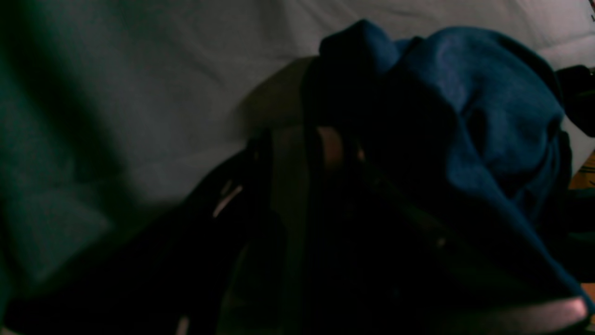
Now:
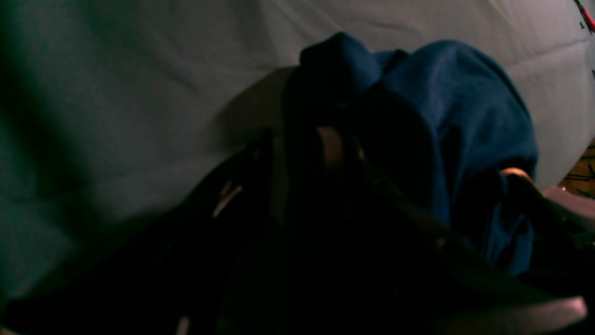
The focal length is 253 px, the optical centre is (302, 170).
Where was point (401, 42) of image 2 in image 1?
[419, 29]
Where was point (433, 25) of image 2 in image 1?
[450, 13]
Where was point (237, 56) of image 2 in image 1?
[258, 46]
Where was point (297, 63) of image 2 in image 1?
[317, 53]
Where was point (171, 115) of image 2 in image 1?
[197, 104]
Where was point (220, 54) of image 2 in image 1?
[241, 44]
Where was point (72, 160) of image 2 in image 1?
[107, 147]
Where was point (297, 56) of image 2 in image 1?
[316, 45]
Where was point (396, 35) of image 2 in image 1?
[413, 23]
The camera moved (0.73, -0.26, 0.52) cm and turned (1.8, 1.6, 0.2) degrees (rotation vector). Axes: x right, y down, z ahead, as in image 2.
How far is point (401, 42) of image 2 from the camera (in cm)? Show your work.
Match in image 1: (419, 29)
Lens distortion: small
Without the rotation = (419, 29) rotated by (-1.8, -1.6, -0.2) degrees = (408, 40)
Shift in x = 408 − 401 = 7 px, too small to triangulate
Estimated depth ≈ 20.8 cm
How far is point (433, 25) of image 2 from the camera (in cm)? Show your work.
Match in image 1: (450, 13)
Lens distortion: small
Without the rotation = (450, 13) rotated by (-1.8, -1.6, -0.2) degrees = (438, 26)
Shift in x = 438 − 433 = 5 px, too small to triangulate
Estimated depth ≈ 22.5 cm
